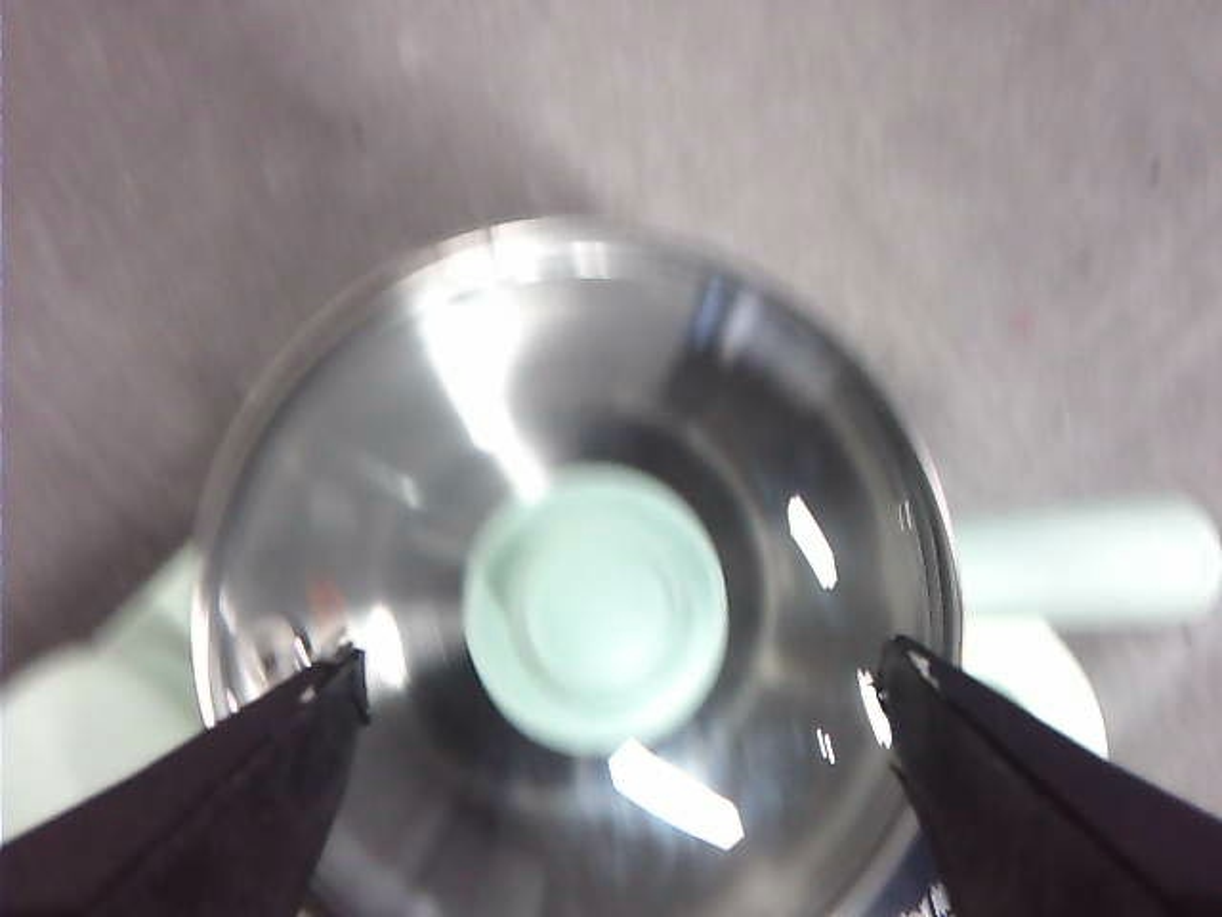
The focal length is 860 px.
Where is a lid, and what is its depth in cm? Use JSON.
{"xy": [621, 530], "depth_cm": 14.5}
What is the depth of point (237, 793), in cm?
8.9
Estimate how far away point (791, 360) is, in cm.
19.3
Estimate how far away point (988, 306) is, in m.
0.353
